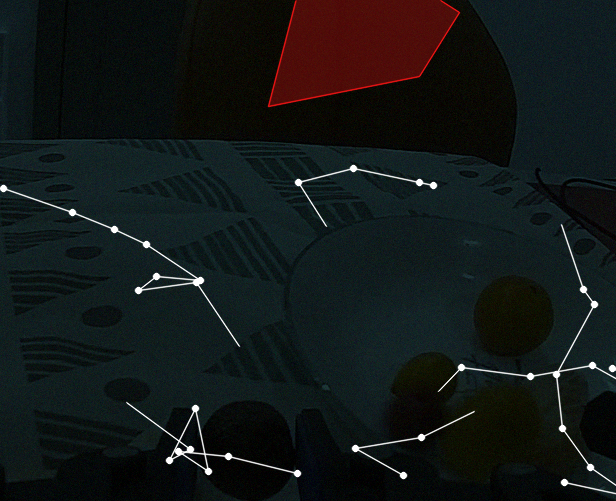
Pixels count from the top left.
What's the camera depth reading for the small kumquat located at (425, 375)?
26.1 centimetres
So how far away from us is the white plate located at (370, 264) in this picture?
32.8 centimetres
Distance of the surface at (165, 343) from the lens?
28.0 centimetres
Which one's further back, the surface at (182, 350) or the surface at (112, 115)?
The surface at (112, 115)
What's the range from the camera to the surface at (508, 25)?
127.0 centimetres
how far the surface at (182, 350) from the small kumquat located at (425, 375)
10.5 centimetres
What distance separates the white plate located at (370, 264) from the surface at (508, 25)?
112.7 centimetres
